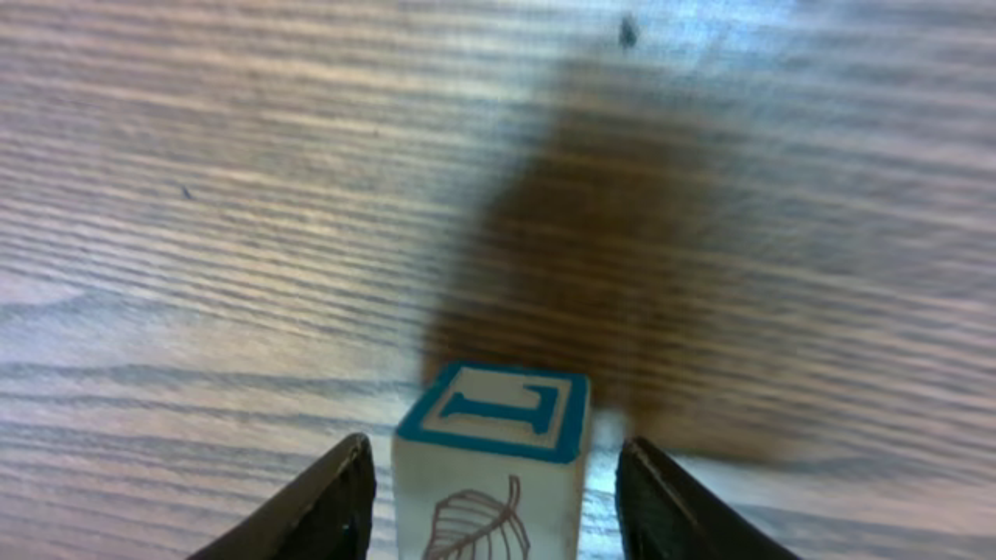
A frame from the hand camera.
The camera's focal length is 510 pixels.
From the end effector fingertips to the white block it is 1.8 centimeters.
